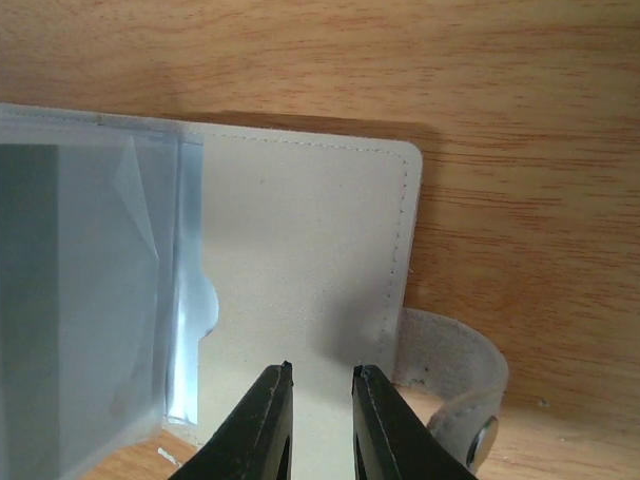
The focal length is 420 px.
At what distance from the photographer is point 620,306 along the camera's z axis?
0.09m

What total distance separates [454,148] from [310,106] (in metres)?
0.04

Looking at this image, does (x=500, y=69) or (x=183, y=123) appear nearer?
(x=500, y=69)

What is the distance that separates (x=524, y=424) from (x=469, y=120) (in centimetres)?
7.5

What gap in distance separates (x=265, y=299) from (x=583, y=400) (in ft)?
0.27

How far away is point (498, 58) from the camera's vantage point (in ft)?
0.29

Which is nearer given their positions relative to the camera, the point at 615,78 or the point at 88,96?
the point at 615,78

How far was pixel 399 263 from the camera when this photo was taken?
10.0 cm

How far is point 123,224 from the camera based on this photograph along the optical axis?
4.23 inches

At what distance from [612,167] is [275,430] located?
85 mm

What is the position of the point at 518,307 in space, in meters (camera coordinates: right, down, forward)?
(0.047, 0.016, 0.097)

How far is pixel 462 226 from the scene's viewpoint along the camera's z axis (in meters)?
0.10

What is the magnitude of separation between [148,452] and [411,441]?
0.13 meters

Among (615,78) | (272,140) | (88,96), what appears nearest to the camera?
(615,78)

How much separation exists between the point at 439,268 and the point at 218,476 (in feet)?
0.23

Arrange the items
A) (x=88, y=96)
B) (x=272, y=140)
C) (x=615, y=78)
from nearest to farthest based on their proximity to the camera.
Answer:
1. (x=615, y=78)
2. (x=272, y=140)
3. (x=88, y=96)

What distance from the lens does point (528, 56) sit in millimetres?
87

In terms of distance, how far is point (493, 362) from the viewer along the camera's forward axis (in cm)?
9.9

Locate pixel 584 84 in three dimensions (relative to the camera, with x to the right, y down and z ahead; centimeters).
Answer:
(5.4, -3.2, 8.4)

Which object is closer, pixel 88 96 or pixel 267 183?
pixel 267 183

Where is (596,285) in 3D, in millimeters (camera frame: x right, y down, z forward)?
(61, 10, 90)

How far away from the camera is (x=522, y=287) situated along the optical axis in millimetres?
96

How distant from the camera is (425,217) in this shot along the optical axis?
3.97 inches
